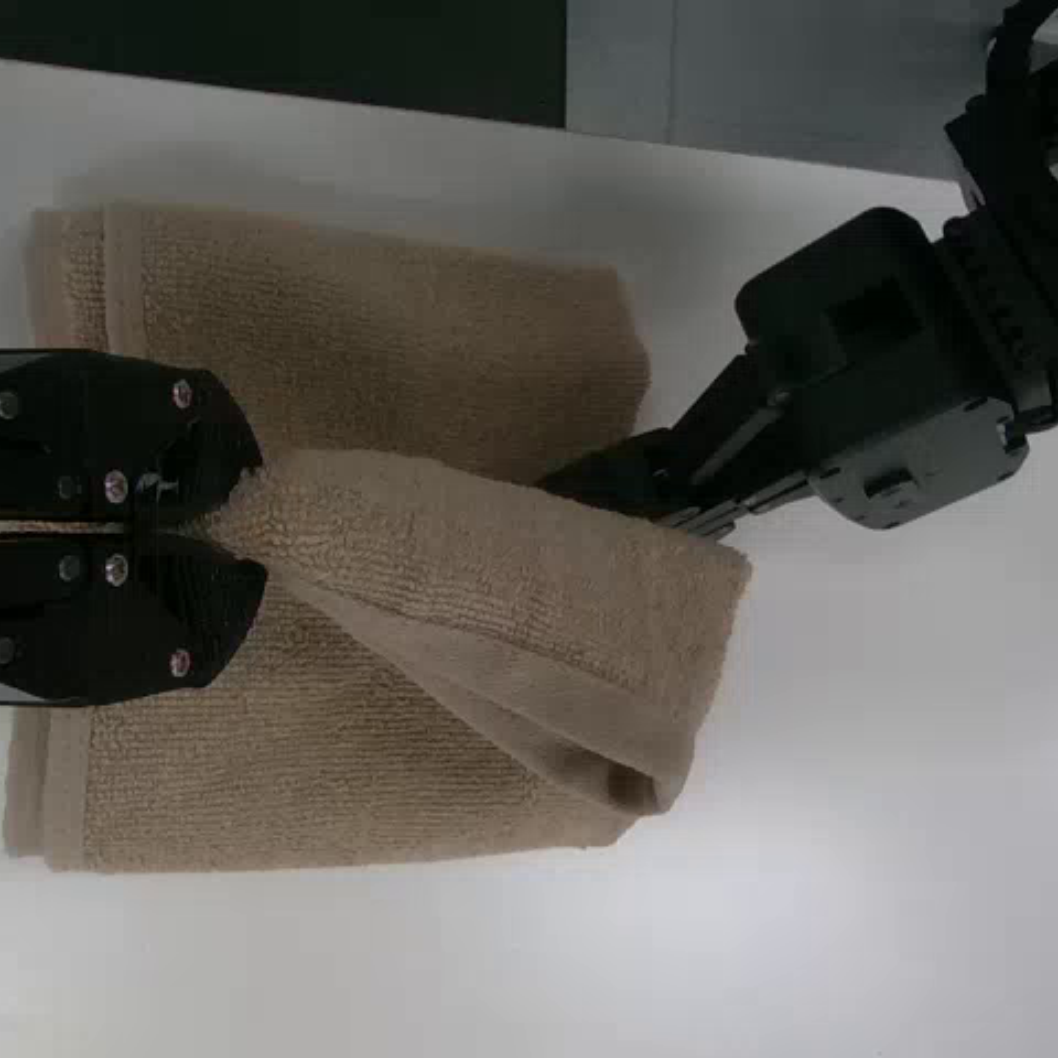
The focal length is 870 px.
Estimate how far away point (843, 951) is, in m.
0.41
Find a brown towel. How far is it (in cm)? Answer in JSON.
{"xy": [351, 759], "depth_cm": 29.3}
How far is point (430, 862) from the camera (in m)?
0.33
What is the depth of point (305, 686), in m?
0.29
